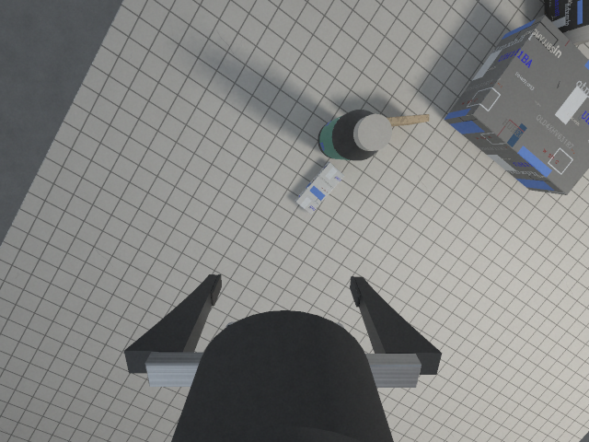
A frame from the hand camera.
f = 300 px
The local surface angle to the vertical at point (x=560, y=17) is 18 degrees.
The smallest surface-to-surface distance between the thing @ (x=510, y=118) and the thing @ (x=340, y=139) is 12.3 centimetres.
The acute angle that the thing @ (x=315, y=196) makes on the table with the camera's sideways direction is 49 degrees.
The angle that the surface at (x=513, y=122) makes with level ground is 0 degrees.
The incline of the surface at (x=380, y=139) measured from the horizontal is 0 degrees.
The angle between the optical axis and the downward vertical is 14 degrees.
